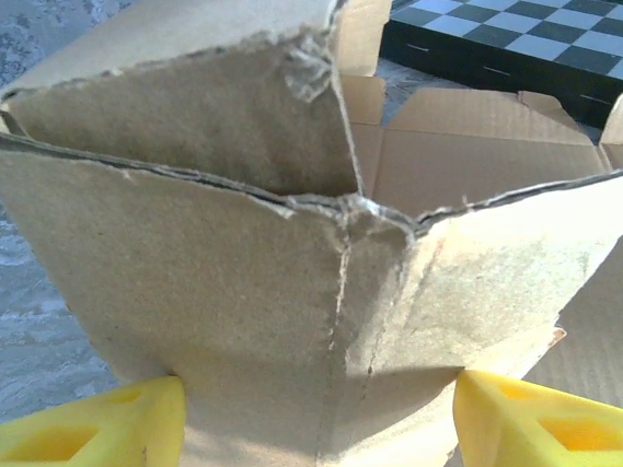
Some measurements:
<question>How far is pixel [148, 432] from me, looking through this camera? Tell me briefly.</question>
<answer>That's 7.6 centimetres.</answer>
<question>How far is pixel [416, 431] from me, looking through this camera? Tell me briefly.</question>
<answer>That's 10.5 centimetres.</answer>
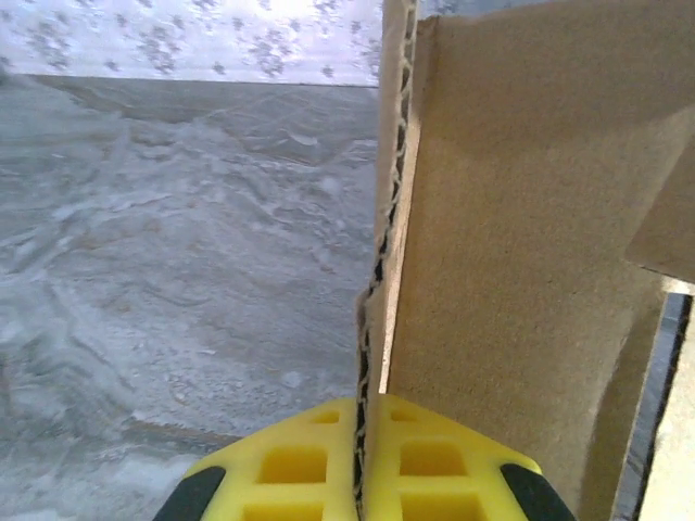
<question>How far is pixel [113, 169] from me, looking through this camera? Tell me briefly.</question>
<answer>That's 36.1 centimetres.</answer>
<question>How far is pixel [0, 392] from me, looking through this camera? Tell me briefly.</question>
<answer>That's 23.3 centimetres.</answer>
